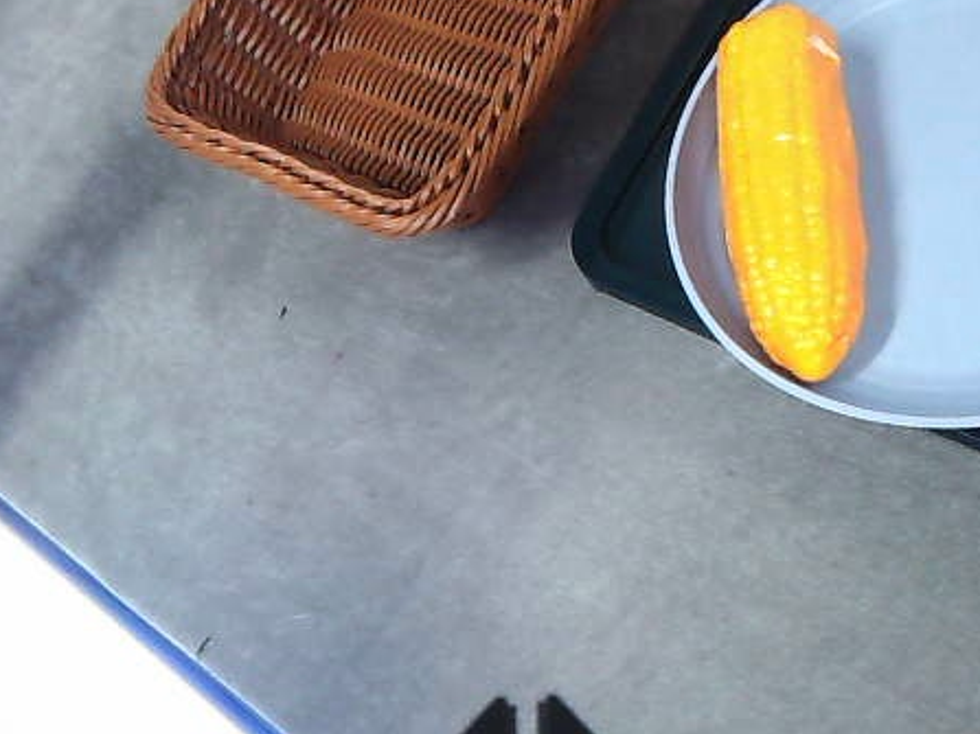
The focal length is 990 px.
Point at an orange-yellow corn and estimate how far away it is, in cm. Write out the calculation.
Location: (790, 182)
Endpoints: (719, 200), (861, 188)
Span in the image = sqrt((861 - 719)**2 + (200 - 188)**2) = 143 px
True span ~ 4.7 cm
Distance from the camera = focal length * true span / span in the image = 990 * 4.7 / 143 = 32.5 cm
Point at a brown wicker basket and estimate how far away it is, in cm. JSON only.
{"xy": [378, 84], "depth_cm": 46.4}
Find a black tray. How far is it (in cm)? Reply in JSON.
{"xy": [647, 261], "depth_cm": 39.1}
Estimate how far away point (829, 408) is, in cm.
32.2
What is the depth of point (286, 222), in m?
0.476
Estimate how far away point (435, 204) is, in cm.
36.8
